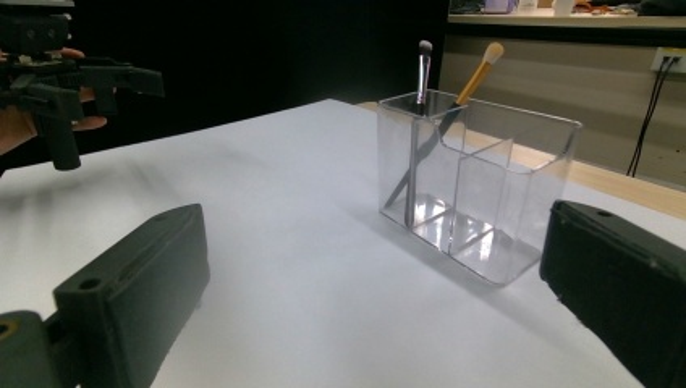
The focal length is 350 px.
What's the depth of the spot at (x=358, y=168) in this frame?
Around 40.1 cm.
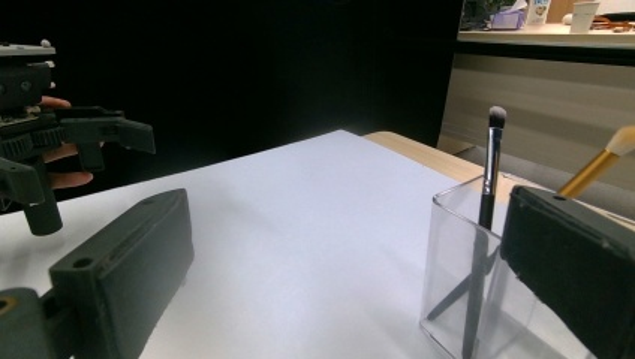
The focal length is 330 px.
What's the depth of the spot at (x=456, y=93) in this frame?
Around 154.1 cm.
